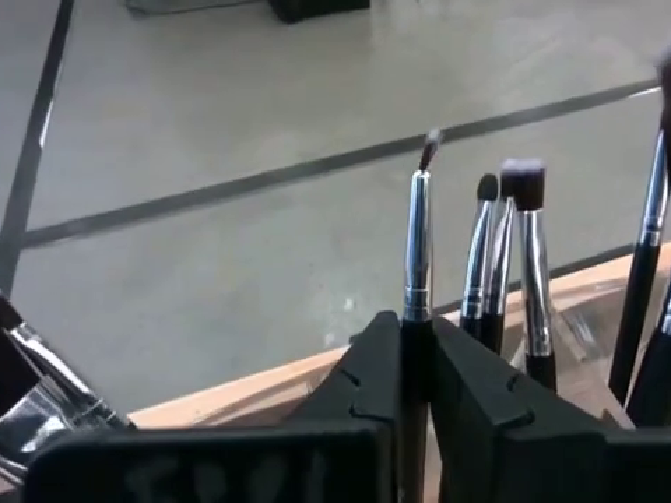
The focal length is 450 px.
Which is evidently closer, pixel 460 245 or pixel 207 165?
pixel 460 245

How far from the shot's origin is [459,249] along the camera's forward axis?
1.25 meters

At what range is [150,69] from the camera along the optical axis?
1.97 m

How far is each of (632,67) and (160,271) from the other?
1.89 meters

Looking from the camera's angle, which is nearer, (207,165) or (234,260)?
(234,260)

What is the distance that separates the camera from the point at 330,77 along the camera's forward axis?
5.949 ft

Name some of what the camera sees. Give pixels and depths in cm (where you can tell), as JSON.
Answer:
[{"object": "slim brush", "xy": [417, 245]}, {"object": "ferrule", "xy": [414, 310], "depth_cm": 9.8}]

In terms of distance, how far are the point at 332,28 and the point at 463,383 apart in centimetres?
223.6

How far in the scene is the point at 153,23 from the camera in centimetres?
222.1

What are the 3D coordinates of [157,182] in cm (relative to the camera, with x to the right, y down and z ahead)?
(-57.4, -22.5, 153.0)

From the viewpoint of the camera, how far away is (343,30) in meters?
2.04

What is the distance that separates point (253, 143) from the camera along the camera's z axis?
1607 millimetres

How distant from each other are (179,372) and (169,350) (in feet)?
0.23

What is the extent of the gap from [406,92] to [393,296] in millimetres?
910

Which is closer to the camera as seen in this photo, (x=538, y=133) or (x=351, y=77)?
(x=538, y=133)

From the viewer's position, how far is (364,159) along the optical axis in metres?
1.50

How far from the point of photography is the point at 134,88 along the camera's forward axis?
1.89 metres

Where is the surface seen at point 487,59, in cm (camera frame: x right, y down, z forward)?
(62.6, -79.2, 181.3)
